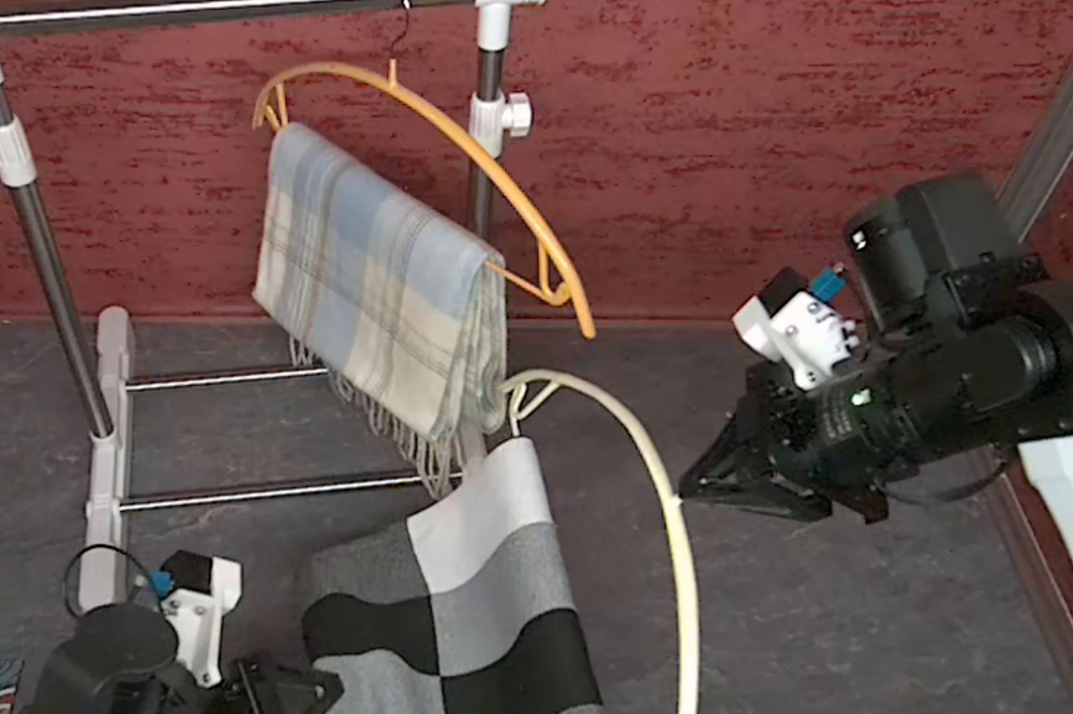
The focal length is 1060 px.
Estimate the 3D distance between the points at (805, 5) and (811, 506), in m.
0.587
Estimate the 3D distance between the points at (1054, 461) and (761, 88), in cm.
69.0
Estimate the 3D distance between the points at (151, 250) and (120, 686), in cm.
73.8
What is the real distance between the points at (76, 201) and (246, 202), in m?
0.184
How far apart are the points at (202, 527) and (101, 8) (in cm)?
51.7
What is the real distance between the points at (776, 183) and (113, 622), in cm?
85.5
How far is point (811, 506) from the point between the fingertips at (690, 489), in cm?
8.4
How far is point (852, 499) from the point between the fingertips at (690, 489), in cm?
10.5
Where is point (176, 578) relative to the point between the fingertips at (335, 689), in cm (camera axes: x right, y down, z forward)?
-10.1, -8.3, -4.3
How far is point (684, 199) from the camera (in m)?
1.135
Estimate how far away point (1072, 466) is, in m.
0.434
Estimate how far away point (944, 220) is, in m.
0.489
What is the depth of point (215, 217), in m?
1.158
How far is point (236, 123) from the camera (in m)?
1.057
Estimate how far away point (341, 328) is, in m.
0.978
